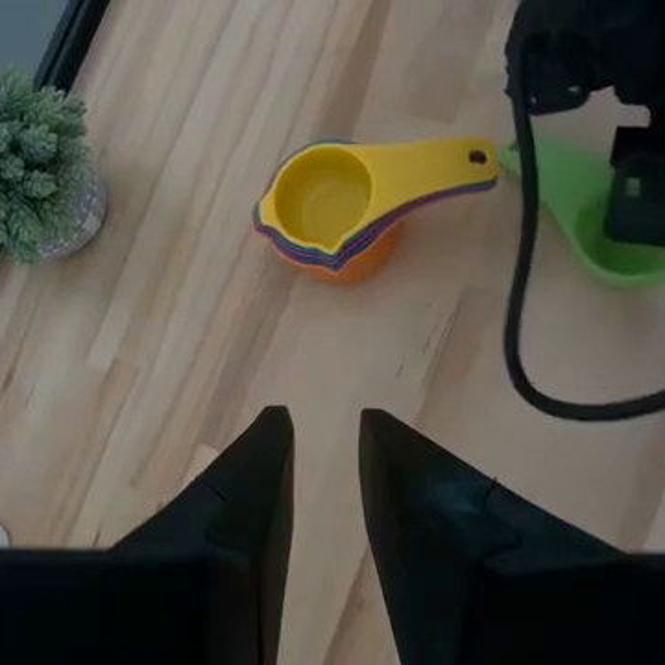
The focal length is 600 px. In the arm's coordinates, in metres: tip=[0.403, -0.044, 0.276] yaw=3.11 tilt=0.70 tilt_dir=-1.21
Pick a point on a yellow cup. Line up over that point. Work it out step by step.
Yellow cup: at (344, 193)
Where the gripper would land: (439, 496)
Offset right in the image ≈ -0.041 m
Offset up in the image ≈ 0.183 m
Image right, in the arm's axes = (cos(yaw), sin(yaw)) = (cos(3.11), sin(3.11)) = (-1.000, 0.032)
Image up, in the arm's axes = (-sin(yaw), cos(yaw)) = (-0.032, -1.000)
Move = offset right × image right + offset up × image up = -0.041 × (-1.000, 0.032) + 0.183 × (-0.032, -1.000) = (0.035, -0.184) m
Target = tip + move = (0.403, -0.044) + (0.035, -0.184) = (0.438, -0.228) m
Length of the move = √(0.035² + (-0.184)²) = 0.187 m
Already lined up (within 0.02 m)? 0.187 ≥ 0.02, so no
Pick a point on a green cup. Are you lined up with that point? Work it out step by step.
Green cup: at (623, 265)
Where the gripper would land: (439, 496)
Offset right in the image ≈ 0.113 m
Offset up in the image ≈ 0.125 m
Image right, in the arm's axes = (cos(yaw), sin(yaw)) = (cos(3.11), sin(3.11)) = (-1.000, 0.032)
Image up, in the arm's axes = (-sin(yaw), cos(yaw)) = (-0.032, -1.000)
Move = offset right × image right + offset up × image up = 0.113 × (-1.000, 0.032) + 0.125 × (-0.032, -1.000) = (-0.117, -0.121) m
Target = tip + move = (0.403, -0.044) + (-0.117, -0.121) = (0.286, -0.165) m
Length of the move = √((-0.117)² + (-0.121)²) = 0.168 m
Lined up (within 0.02 m)? 0.168 ≥ 0.02, so no
